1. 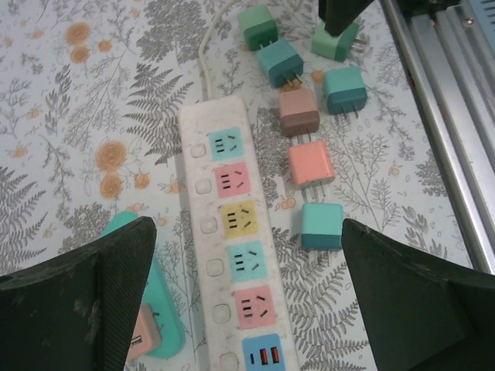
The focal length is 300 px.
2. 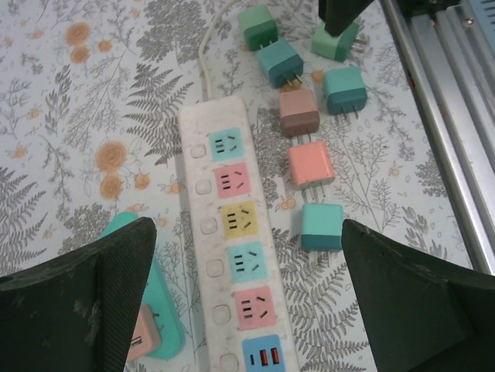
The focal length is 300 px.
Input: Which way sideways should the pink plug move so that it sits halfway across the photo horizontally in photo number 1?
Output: Right.
